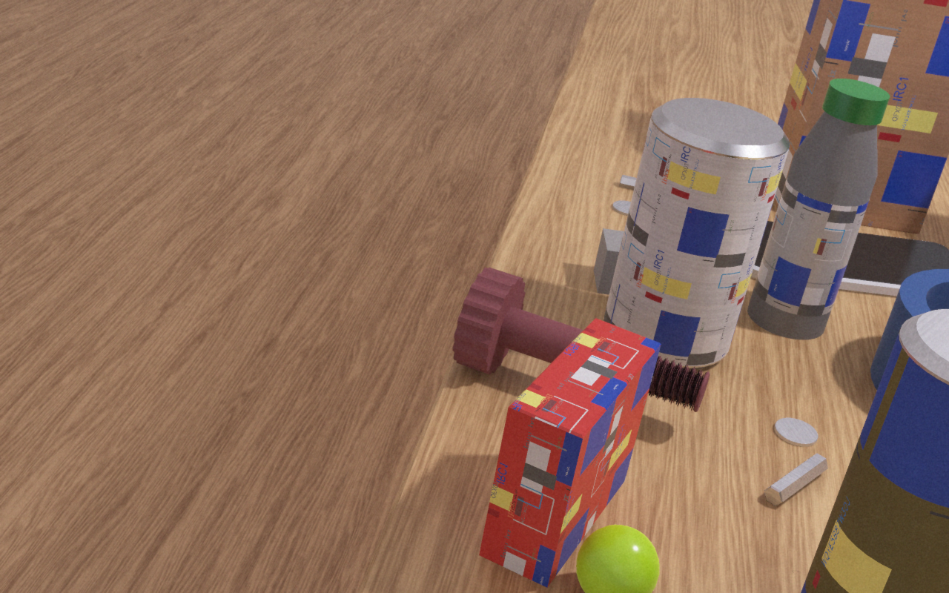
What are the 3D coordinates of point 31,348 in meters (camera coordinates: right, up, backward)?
(-0.603, -0.070, -1.643)

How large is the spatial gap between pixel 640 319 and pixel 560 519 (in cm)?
17.9

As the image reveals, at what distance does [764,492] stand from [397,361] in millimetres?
1248

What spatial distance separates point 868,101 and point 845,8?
0.162 meters

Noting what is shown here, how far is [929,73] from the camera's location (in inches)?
29.37

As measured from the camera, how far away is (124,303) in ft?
5.825

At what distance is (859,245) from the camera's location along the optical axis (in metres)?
0.749

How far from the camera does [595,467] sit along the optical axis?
0.453m

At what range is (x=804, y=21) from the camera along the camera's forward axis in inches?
48.93

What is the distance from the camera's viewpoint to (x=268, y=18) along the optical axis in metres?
3.028

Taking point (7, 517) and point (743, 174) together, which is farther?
point (7, 517)

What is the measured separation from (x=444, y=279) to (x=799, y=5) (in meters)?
0.844

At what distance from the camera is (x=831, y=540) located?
1.386ft

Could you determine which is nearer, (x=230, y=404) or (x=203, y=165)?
(x=230, y=404)

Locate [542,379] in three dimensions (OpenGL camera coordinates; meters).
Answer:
(0.025, -0.031, -0.445)

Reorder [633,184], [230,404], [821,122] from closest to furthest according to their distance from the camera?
[821,122] → [633,184] → [230,404]

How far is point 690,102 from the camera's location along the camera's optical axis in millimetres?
585

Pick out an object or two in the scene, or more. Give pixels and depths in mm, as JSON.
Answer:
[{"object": "can", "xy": [695, 226], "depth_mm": 561}]
